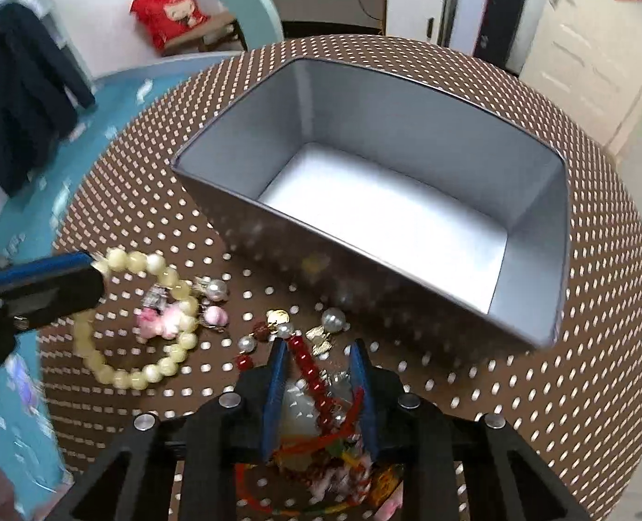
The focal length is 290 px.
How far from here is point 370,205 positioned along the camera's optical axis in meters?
0.155

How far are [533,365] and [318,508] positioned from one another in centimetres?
13.1

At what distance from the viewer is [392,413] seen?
0.072 m

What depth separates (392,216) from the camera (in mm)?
152

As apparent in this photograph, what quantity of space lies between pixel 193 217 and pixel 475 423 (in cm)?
17.7

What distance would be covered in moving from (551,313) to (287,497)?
132 mm

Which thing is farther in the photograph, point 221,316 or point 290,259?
point 221,316

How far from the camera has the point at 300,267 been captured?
0.374ft

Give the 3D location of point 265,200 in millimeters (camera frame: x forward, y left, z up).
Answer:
(159, 31, 35)

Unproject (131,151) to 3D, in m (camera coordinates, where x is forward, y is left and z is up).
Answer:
(0.206, 0.171, 0.103)

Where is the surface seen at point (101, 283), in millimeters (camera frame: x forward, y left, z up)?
(90, 88, -8)

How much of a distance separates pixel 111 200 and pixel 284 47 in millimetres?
250

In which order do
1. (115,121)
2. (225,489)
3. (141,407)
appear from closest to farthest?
1. (225,489)
2. (141,407)
3. (115,121)

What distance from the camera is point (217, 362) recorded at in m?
0.128

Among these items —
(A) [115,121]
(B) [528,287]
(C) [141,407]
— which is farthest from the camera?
(A) [115,121]

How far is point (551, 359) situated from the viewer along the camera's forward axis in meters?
0.114

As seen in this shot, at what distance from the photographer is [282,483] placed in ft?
0.332

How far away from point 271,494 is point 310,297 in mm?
100

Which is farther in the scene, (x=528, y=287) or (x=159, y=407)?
(x=159, y=407)

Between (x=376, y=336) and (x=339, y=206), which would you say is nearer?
(x=376, y=336)

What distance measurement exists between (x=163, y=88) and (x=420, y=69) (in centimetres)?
90.5

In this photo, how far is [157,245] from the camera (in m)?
0.159

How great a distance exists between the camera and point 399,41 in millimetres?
264
